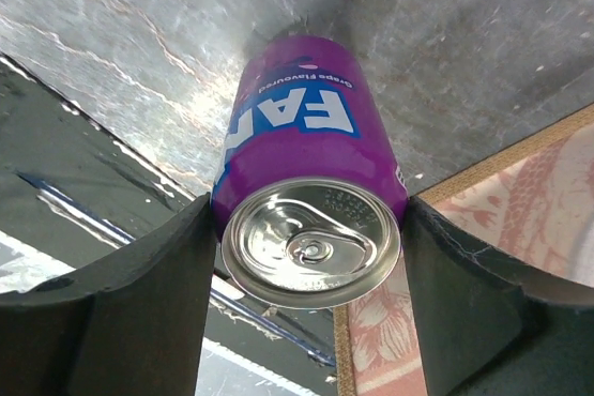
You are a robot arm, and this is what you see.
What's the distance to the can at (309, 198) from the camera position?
11.8 cm, roughly.
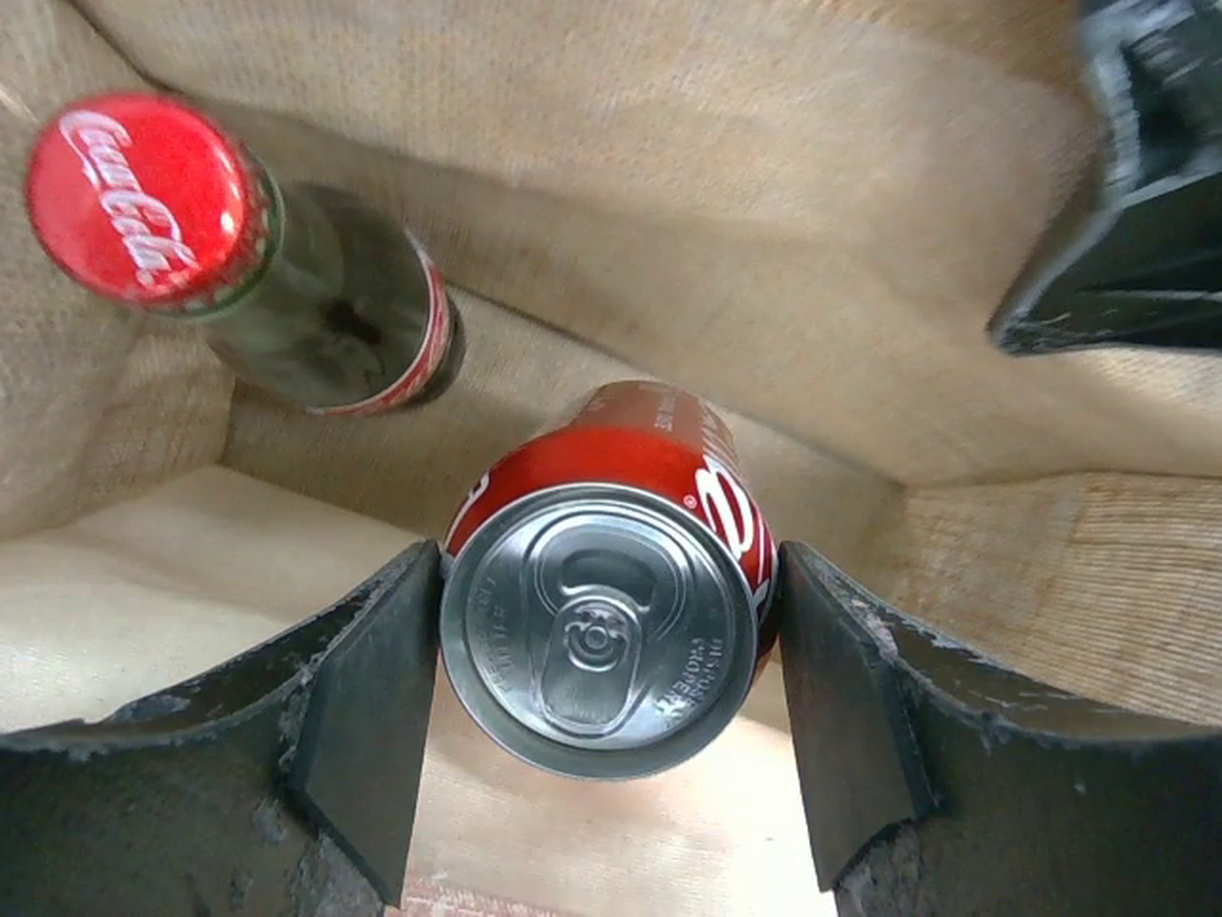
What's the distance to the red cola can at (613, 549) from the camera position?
11.8 cm, roughly.
